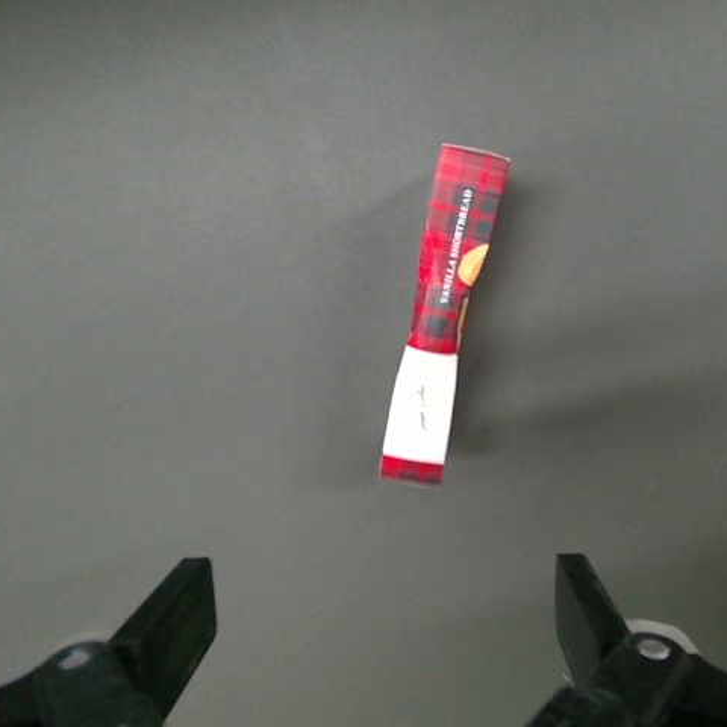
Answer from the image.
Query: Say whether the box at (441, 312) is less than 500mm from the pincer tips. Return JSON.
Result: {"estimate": true}
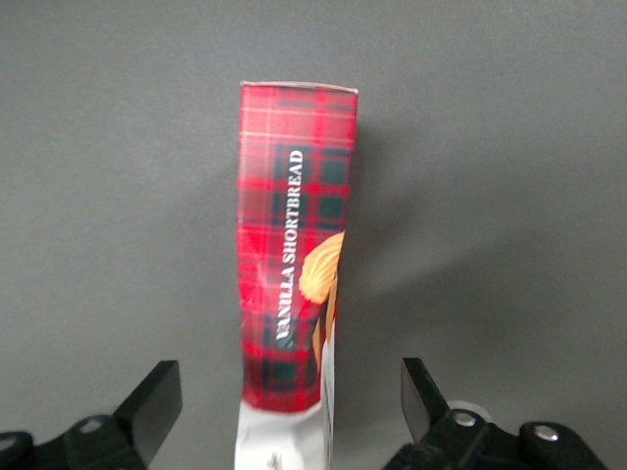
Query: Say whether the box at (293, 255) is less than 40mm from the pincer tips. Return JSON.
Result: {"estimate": false}
